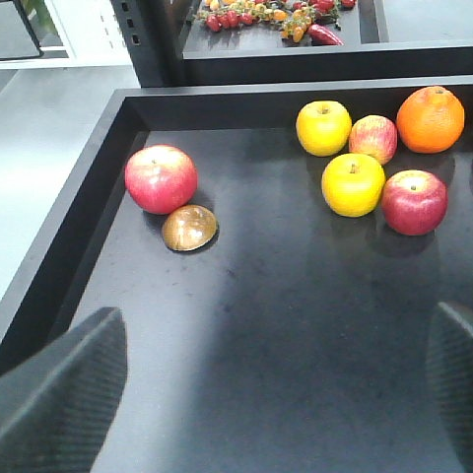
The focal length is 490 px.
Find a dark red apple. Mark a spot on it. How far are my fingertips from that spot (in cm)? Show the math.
Where the fingertips would meet: at (277, 336), depth ≈ 12.0 cm
Dark red apple: at (160, 172), depth ≈ 62.0 cm
Ahead = object depth − fingertip depth = 62.0 − 12.0 = 50.0 cm
Right of the fingertips ≈ -14.8 cm
Down from the fingertips ≈ -8.3 cm
Straight-line distance = √(ahead² + right² + down²) = √(50.0² + (-14.8)² + (-8.3)²) = 52.8 cm
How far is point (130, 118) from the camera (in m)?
0.78
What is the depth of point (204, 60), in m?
0.83
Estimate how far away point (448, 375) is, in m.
0.11
